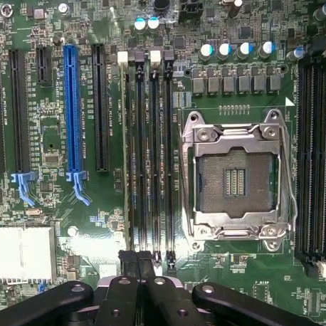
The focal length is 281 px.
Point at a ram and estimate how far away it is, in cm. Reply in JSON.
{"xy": [127, 157], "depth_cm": 20.8}
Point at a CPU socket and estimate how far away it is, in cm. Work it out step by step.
Position in the image: (236, 178)
Edges: (237, 125), (240, 239)
Span in pixels = √((240 - 237)² + (239 - 125)²) = 114 px
Real span ≈ 8.3 cm
Depth = focal length · real span / span in pixels = 281 · 8.3 / 114 = 20.5 cm
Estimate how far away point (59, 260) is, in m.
0.220
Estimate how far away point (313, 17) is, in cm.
19.2
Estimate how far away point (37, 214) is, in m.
0.217
